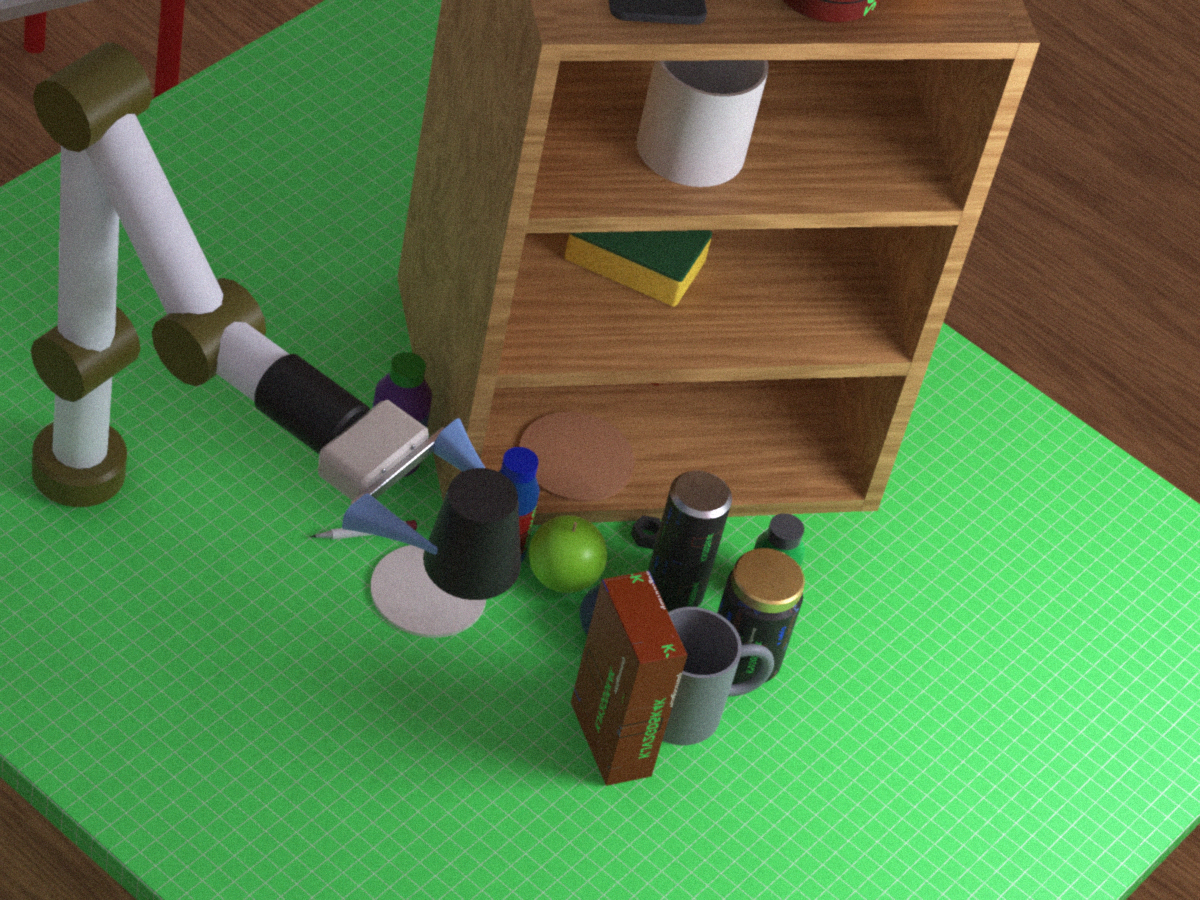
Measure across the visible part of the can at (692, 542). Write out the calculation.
True span ≈ 5.1 cm
Endpoints: (658, 533), (717, 549)
Span in the image = √((717 − 658)² + (549 − 533)²) = 61 px
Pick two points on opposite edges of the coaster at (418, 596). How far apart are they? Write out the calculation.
True span ≈ 9.6 cm
Endpoints: (378, 563), (461, 630)
Span in the image = √((461 − 378)² + (630 − 563)²) = 107 px
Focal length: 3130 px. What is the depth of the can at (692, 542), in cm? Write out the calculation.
Distance = focal length × true span / span in the image = 3130 × 5.1 / 61 = 261.7 cm
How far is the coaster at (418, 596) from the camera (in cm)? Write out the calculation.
Distance = focal length × true span / span in the image = 3130 × 9.6 / 107 = 280.8 cm
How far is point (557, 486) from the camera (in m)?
2.750
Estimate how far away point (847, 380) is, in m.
2.838
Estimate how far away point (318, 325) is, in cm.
286.1
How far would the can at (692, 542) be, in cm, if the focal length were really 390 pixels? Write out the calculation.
Distance = focal length × true span / span in the image = 390 × 5.1 / 61 = 32.6 cm
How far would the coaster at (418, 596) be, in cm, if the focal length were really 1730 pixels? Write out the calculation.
Distance = focal length × true span / span in the image = 1730 × 9.6 / 107 = 155.2 cm
